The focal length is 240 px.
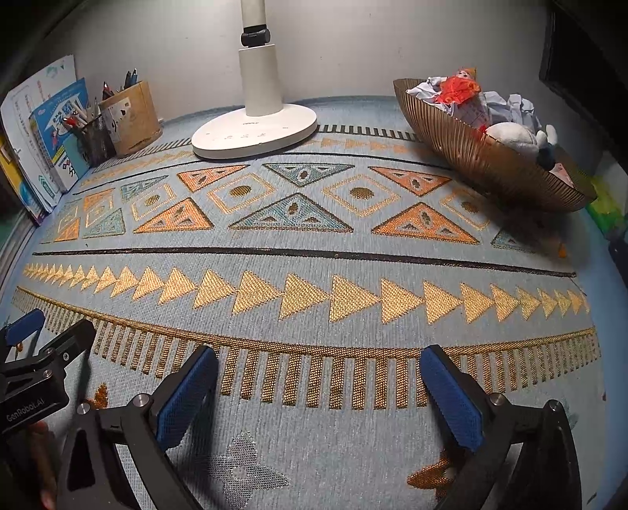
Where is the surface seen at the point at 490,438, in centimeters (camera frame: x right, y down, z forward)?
(5.0, 4.6, 4.4)

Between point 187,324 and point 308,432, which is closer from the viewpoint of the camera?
point 308,432

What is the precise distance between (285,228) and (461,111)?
0.201 metres

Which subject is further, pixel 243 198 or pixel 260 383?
pixel 243 198

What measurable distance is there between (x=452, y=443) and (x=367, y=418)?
48 millimetres

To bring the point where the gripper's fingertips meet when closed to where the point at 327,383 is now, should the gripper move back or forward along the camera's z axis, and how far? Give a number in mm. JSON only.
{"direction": "back", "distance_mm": 24}

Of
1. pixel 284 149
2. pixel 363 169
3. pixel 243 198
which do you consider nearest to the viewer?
pixel 243 198

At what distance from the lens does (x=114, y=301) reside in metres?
0.129

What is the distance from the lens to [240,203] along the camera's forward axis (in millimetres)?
177

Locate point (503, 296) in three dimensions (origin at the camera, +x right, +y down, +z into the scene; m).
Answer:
(0.126, 0.012, 0.127)

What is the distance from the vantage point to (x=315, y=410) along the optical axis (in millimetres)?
98

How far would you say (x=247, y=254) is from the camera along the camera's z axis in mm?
149

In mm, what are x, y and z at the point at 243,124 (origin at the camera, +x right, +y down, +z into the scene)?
(-90, -187, 242)

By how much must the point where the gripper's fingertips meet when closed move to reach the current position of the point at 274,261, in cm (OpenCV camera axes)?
(-2.6, -4.6, 1.6)

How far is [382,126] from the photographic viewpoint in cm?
26.5

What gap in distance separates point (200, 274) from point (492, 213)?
24.5 centimetres

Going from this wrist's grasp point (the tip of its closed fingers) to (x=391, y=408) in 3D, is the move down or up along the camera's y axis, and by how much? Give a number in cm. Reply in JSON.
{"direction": "down", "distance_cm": 2.4}

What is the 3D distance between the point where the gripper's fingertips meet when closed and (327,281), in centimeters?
3.6

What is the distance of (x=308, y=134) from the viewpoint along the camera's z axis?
0.233 metres

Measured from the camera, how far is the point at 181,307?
0.419 feet

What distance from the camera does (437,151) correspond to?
0.182 metres

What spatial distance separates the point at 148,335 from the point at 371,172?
0.707 ft

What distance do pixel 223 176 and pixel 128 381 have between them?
188 mm

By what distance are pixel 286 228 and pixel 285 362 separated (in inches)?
3.52

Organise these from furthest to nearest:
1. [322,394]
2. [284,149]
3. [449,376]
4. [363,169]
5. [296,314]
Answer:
[284,149], [363,169], [296,314], [322,394], [449,376]

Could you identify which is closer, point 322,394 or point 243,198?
point 322,394

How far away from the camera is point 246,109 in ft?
0.834
